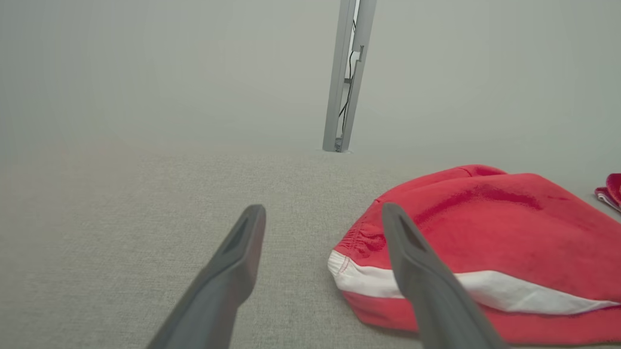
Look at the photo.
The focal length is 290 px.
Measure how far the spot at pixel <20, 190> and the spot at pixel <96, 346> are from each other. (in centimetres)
23.2 centimetres
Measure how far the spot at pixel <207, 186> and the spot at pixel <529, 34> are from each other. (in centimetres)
76.7 centimetres
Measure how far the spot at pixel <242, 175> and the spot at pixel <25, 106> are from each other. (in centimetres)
74.3 centimetres
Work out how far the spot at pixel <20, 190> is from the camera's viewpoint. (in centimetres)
30.4 centimetres
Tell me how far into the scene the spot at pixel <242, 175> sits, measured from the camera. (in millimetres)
357 millimetres
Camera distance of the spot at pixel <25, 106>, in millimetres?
738 millimetres
